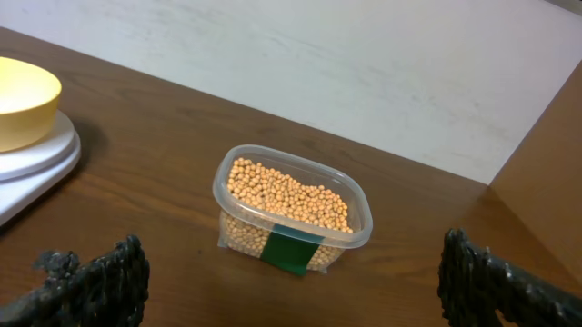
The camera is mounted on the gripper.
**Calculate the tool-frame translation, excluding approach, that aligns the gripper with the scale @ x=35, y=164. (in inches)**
left by 8.9 inches, then down by 1.5 inches

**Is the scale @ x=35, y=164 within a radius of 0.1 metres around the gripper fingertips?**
no

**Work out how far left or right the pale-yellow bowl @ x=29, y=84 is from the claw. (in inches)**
left by 10.4 inches

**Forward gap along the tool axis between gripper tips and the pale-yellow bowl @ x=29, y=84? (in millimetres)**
approximately 229 millimetres

